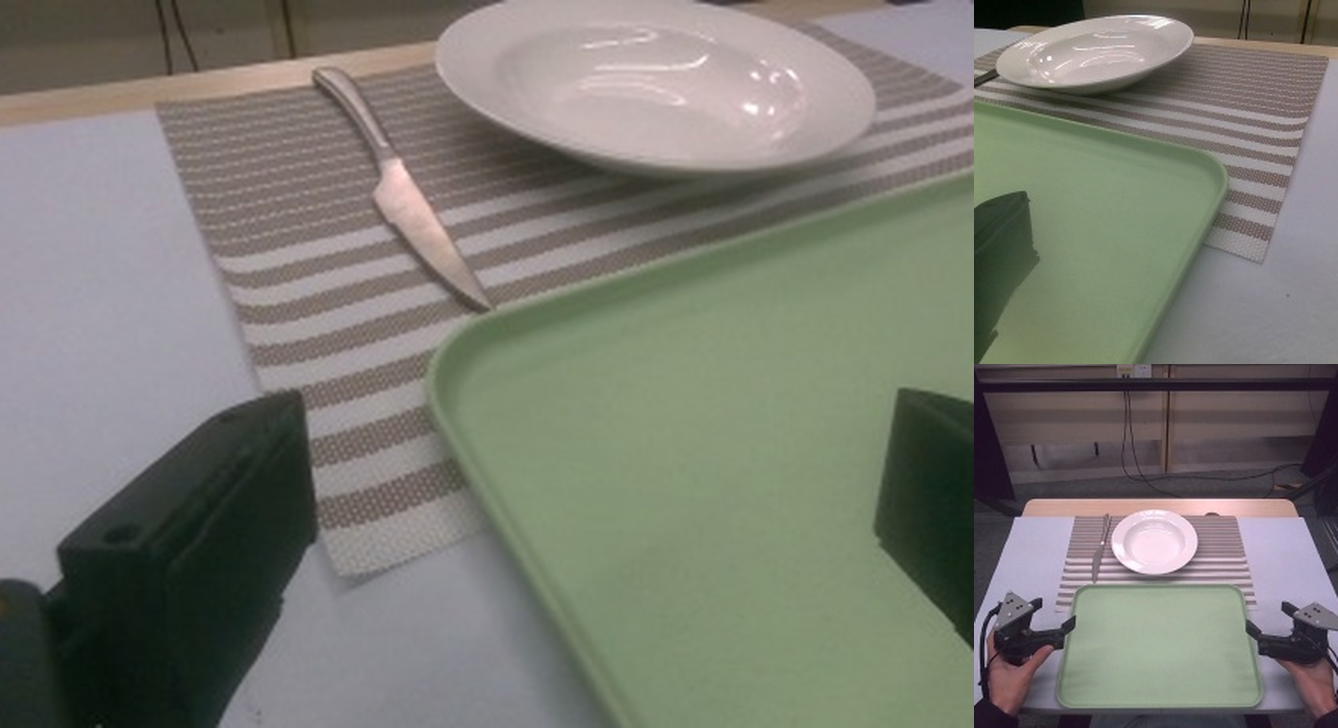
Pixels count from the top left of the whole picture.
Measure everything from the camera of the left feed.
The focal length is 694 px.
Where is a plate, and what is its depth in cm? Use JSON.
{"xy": [650, 77], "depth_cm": 39.0}
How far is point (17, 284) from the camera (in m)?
0.24
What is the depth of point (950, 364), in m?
0.24
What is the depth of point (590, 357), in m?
0.23
